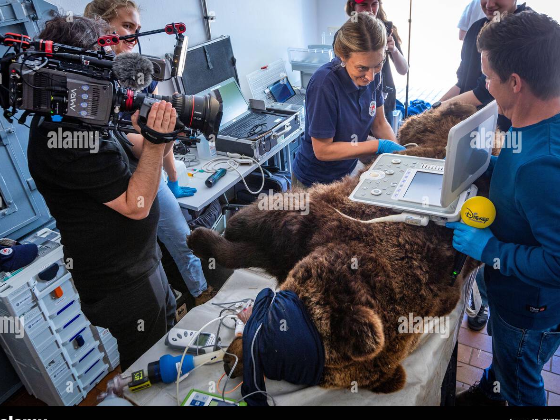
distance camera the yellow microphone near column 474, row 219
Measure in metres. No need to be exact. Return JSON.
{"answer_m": 1.4}
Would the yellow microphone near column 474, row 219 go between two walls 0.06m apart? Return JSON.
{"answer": false}
